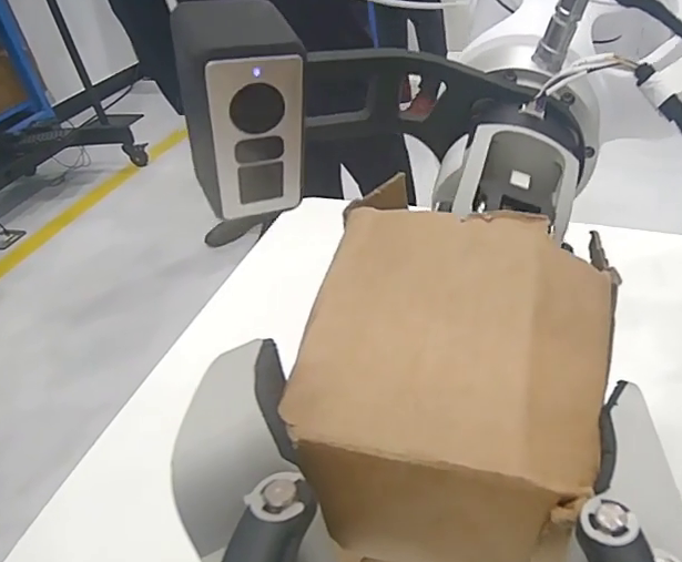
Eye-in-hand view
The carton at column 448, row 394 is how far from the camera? Roughly 107 millimeters
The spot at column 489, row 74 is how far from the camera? Roughly 220 millimeters
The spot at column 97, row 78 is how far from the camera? Roughly 3435 millimeters
